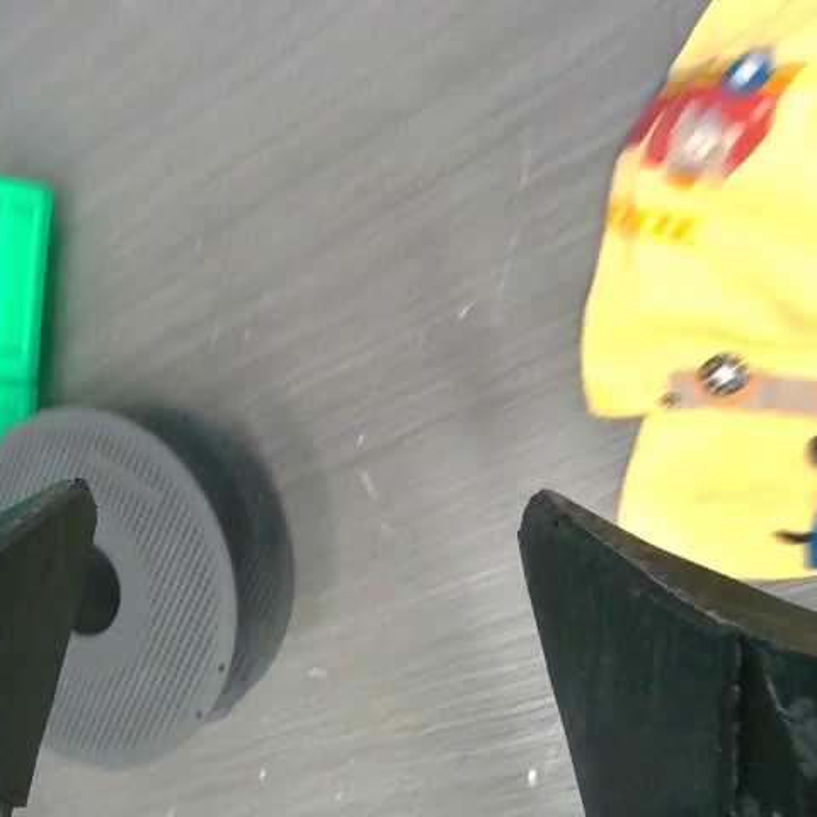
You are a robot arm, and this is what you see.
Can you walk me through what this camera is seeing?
The camera looks down on a scuffed grey surface with streaky lines, with dark gripper fingers showing at the lower edges. On the left are a grey spool-like object with a round hole in its face and part of a bright green plastic item. On the right is a piece of yellow fabric with colourful vehicle-like prints.

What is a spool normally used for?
A spool is normally used for winding and storing something long and flexible, such as thread, wire or filament.

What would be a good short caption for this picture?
Gripper above a grey spool and yellow printed fabric

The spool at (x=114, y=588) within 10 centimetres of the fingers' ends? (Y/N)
N

